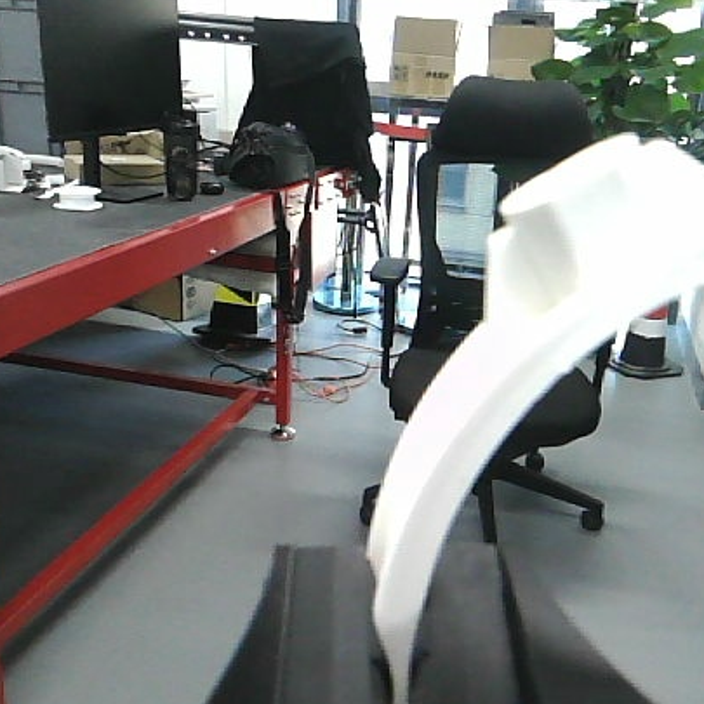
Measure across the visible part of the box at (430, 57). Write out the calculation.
True size ≈ 23.2 cm
Opposite edges: (393, 55), (453, 59)
Apparent size = √((453 − 393)² + (59 − 55)²) = 60 px
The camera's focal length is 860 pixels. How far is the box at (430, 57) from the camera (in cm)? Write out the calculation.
Depth = focal length × true size ÷ apparent size = 860 × 23.2 ÷ 60 = 332.5 cm
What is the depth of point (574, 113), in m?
2.111
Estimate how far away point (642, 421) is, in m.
2.846
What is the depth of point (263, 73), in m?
2.565
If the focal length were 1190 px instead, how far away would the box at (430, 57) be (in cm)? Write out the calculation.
Depth = focal length × true size ÷ apparent size = 1190 × 23.2 ÷ 60 = 460.1 cm
